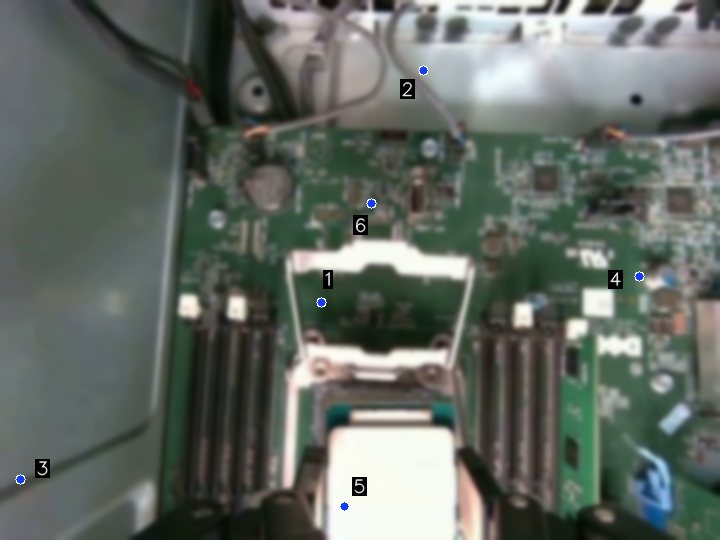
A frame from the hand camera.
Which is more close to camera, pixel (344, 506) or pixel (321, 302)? Pixel (344, 506)
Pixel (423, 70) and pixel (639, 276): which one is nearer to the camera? Pixel (639, 276)
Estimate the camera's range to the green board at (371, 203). 20.0 cm
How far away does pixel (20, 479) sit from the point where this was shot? 11.9 cm
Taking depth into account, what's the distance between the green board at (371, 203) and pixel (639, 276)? 12.1 cm
